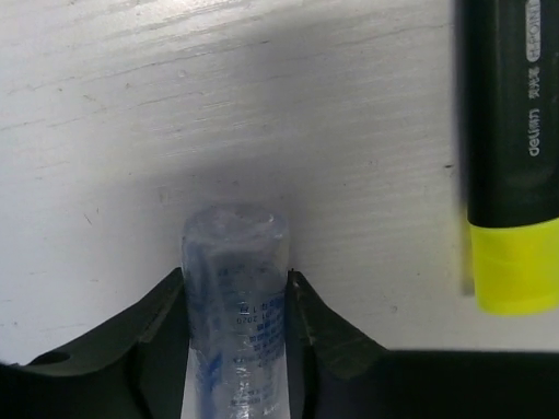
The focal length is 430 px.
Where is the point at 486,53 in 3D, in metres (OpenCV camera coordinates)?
(0.052, -0.039, 0.113)

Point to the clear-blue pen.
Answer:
[235, 244]

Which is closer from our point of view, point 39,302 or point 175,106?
point 175,106

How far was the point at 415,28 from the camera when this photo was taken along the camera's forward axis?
12.0 centimetres

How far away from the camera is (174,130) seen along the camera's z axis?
130mm

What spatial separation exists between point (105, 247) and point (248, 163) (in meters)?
0.059

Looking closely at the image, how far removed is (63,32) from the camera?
0.119m

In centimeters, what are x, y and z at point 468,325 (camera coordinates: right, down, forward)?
(6.9, 4.2, 15.8)

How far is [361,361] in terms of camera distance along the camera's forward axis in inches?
2.81

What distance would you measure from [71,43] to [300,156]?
7.3cm

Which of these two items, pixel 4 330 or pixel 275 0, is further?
pixel 4 330

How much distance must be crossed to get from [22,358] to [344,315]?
130 mm

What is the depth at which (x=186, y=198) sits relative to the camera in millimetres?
138

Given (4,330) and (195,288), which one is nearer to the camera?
(195,288)

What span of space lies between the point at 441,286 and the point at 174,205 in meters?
0.096

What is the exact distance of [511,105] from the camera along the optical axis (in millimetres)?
114

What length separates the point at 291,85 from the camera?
125 millimetres

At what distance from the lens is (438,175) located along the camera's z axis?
0.136m
